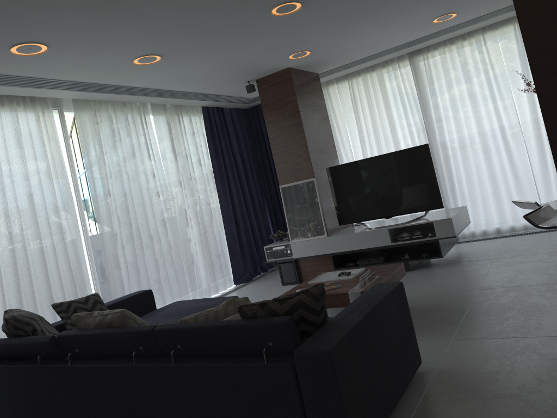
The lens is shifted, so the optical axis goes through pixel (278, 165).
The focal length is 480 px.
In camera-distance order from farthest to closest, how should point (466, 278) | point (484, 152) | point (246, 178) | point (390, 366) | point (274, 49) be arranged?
point (246, 178) → point (484, 152) → point (274, 49) → point (466, 278) → point (390, 366)

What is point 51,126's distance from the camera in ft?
15.8

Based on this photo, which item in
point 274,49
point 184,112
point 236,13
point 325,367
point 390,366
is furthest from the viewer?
point 184,112

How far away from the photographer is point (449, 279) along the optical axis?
4.45m

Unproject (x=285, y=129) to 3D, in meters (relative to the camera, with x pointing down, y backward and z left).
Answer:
(-0.44, -5.79, -0.09)

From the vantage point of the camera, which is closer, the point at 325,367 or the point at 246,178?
the point at 325,367

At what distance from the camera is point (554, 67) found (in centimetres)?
216

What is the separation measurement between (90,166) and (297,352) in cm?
380

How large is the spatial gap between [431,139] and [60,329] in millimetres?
4824

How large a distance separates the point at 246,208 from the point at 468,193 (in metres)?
3.11

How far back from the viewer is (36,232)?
4436mm

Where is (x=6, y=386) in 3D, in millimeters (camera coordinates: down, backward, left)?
(1405, -3061, 1731)

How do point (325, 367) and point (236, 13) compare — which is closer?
point (325, 367)

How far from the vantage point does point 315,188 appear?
5625mm

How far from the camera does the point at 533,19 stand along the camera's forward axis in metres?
2.18

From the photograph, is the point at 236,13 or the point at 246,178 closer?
the point at 236,13

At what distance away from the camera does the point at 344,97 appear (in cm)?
698

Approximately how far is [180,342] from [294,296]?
645mm

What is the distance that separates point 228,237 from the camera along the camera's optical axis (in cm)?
672

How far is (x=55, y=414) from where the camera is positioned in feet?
9.24

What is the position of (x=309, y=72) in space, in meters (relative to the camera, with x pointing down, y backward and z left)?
(-1.20, -6.14, -0.39)

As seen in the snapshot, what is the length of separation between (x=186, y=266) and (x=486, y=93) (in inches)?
169

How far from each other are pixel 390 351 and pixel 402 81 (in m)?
4.77
